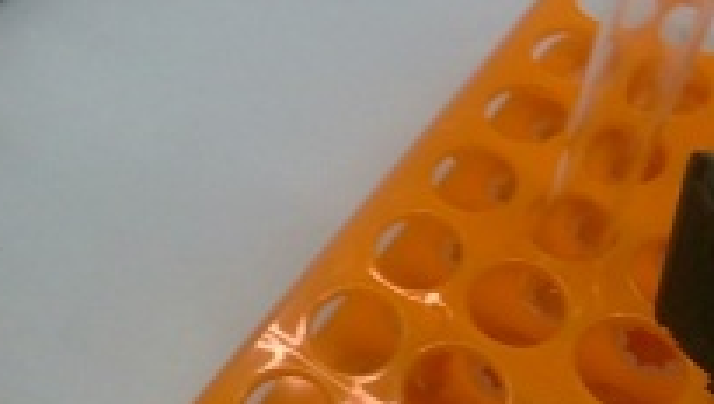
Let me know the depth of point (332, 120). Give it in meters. 0.255m
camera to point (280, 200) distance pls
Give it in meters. 0.237m
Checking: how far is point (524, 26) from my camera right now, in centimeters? 20.3cm
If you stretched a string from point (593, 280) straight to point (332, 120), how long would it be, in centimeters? 12.0cm
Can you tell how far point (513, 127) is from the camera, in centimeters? 18.5cm
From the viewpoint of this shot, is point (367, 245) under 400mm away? yes
